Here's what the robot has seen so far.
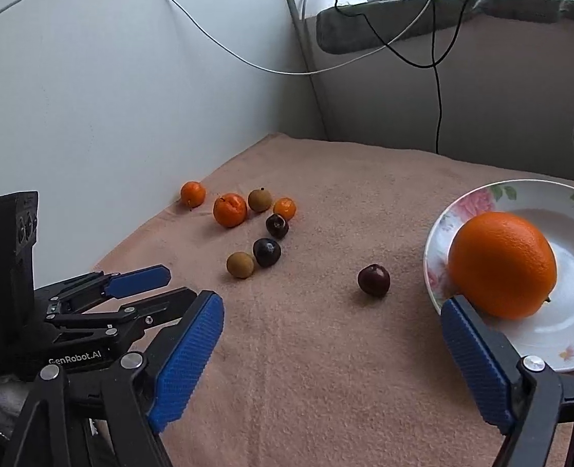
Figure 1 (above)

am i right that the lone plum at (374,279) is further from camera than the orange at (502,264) yes
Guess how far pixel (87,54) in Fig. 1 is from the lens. About 30.0 cm.
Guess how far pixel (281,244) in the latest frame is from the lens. I'd estimate 32.8 cm.
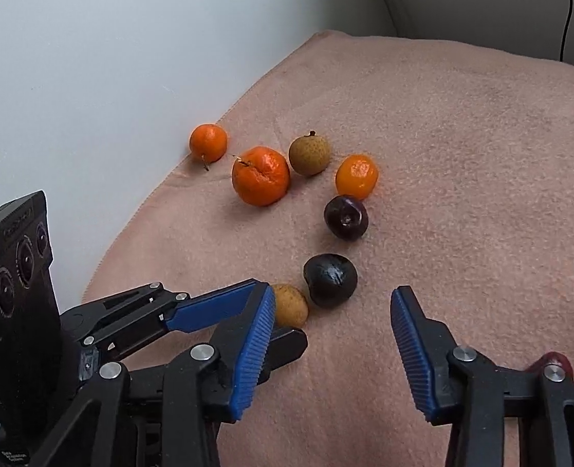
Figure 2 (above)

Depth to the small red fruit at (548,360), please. Depth: 8.0 cm.
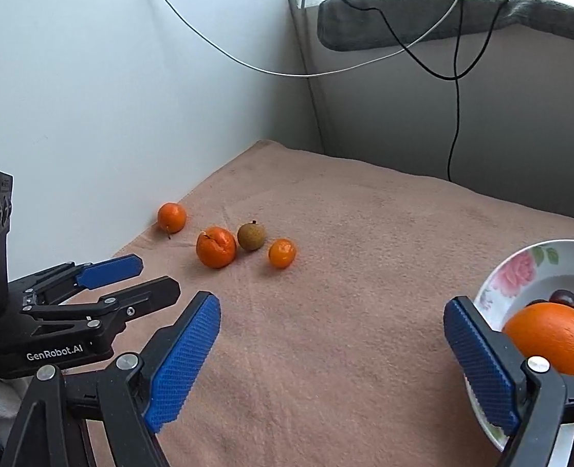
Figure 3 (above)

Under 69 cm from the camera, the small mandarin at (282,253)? yes
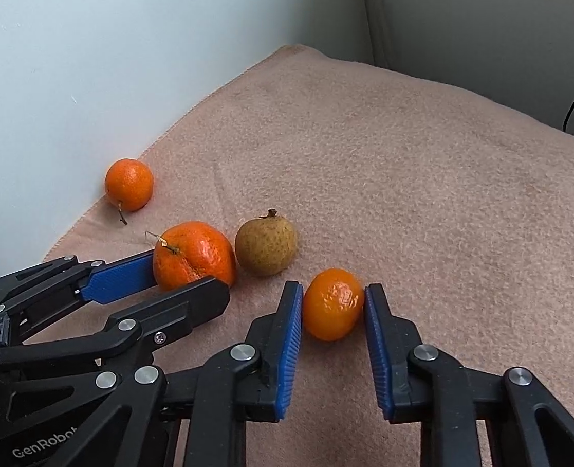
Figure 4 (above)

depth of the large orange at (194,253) Approximately 13.6 cm.
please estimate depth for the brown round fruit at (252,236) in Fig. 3 It's 31.2 cm away.
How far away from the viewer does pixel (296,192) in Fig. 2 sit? About 21.8 cm from the camera.
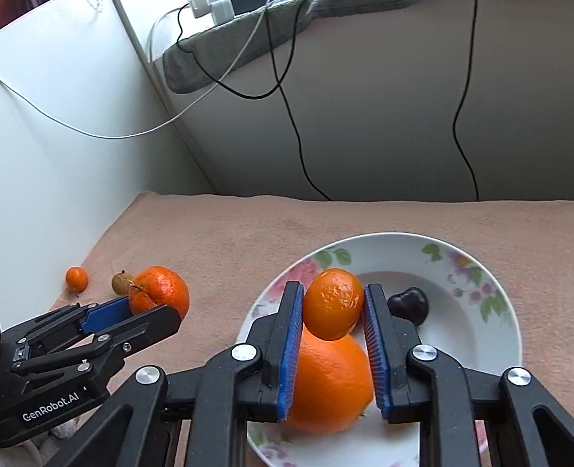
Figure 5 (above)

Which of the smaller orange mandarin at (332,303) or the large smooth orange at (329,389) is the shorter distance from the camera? The nearer one is the smaller orange mandarin.
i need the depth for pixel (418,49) Close to 28.3 cm.
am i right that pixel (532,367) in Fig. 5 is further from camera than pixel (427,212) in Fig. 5 no
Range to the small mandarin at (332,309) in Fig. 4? I'd estimate 11.2 cm.
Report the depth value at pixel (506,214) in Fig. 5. Approximately 22.2 cm.
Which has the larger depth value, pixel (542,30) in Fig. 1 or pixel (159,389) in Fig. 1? Pixel (542,30) in Fig. 1, it's more distant.
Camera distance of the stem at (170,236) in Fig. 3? Maybe 37.9 cm.
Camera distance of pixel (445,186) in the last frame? 39.5 cm.
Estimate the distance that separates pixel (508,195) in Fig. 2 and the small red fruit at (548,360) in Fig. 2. They're about 8.7 cm apart.
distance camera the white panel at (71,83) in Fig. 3 25.4 cm from the camera.
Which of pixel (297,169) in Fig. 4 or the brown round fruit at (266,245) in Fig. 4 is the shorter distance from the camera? Closer: the brown round fruit at (266,245) in Fig. 4
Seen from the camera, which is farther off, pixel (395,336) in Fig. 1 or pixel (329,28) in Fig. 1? Probably pixel (329,28) in Fig. 1.
